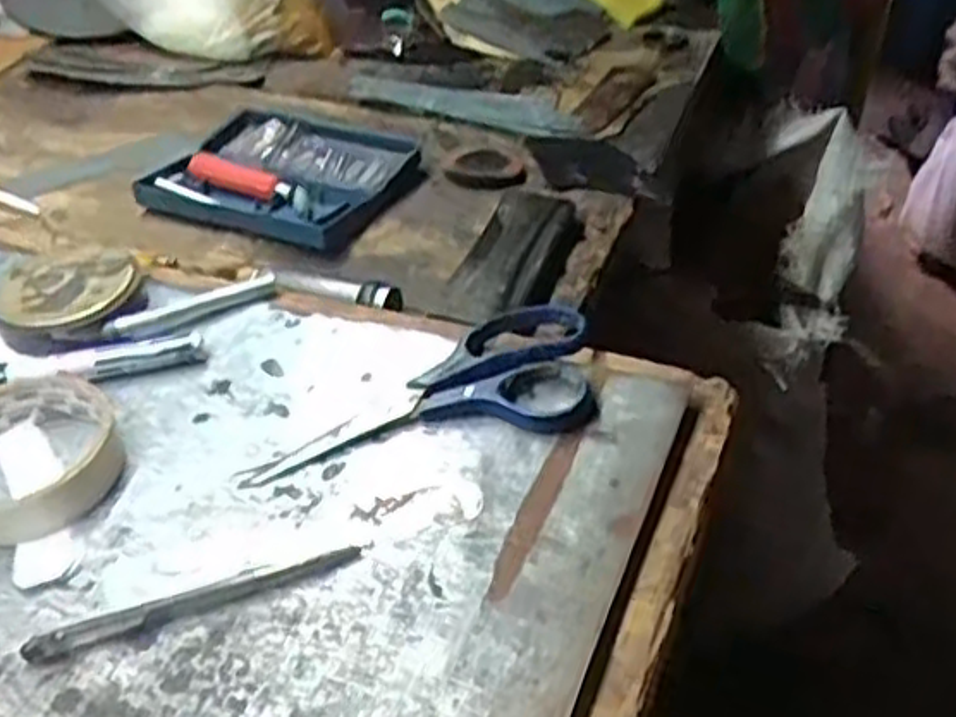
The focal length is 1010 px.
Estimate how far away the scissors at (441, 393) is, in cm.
49.4
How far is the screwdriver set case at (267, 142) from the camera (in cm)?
71.6
